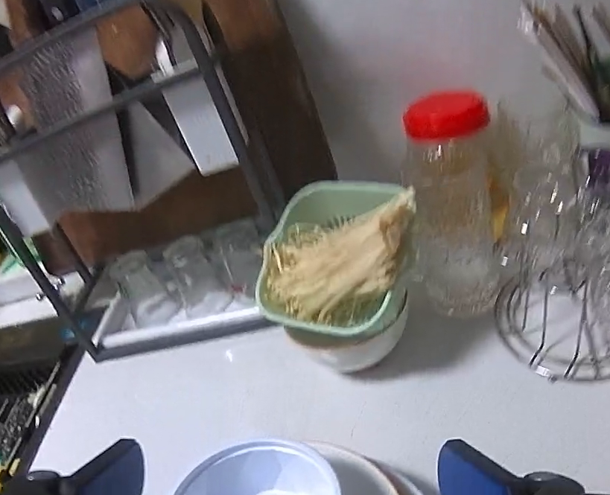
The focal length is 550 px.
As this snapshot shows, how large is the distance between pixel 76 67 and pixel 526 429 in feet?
1.613

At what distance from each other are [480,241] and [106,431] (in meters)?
0.426

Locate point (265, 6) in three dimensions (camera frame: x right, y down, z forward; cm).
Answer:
(-3.9, -25.0, 53.0)

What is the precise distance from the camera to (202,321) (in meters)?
0.607

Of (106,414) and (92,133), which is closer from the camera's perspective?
(92,133)

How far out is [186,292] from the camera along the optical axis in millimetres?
655

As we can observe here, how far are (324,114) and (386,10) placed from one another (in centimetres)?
14.1

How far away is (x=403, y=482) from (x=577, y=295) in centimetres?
26.7

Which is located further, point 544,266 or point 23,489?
point 544,266

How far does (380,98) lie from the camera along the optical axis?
60.0cm

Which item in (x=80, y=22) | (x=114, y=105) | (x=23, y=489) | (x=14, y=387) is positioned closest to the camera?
(x=23, y=489)

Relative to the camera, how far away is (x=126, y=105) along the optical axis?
0.461m

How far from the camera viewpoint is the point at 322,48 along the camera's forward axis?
0.578 metres

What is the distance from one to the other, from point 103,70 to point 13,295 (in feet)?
1.894

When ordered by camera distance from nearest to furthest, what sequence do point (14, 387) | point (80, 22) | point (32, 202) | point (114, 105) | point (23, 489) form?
1. point (23, 489)
2. point (80, 22)
3. point (114, 105)
4. point (32, 202)
5. point (14, 387)

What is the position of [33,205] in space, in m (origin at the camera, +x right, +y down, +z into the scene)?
(-0.285, -0.050, 0.531)

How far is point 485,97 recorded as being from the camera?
0.578m

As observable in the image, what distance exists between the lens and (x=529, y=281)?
522mm

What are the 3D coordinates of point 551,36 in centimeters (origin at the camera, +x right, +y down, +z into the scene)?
(22.3, -19.7, 44.0)

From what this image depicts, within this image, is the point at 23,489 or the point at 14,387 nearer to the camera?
the point at 23,489

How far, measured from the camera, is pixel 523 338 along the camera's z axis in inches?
18.55

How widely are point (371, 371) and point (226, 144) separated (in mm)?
246

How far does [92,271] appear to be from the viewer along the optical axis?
26.58 inches
